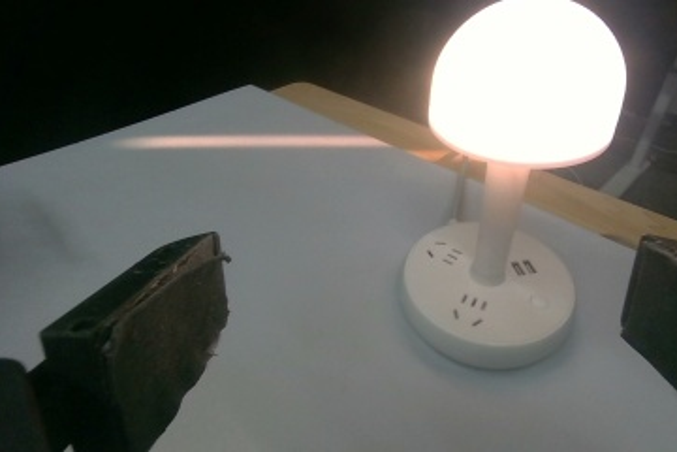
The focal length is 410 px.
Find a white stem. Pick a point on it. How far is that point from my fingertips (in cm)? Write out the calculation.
Where the fingertips would meet: pixel (413, 249), depth: about 11.2 cm
White stem: pixel (506, 176), depth: about 21.8 cm
Ahead = object depth - fingertip depth = 21.8 - 11.2 = 10.6 cm
Right of the fingertips: about 5.8 cm
Down from the fingertips: about -3.3 cm
Total distance = sqrt(ahead^2 + right^2 + down^2) = sqrt(10.6^2 + 5.8^2 + (-3.3)^2) = 12.5 cm
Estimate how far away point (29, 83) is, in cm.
58.8
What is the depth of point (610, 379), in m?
0.25
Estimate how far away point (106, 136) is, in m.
0.51
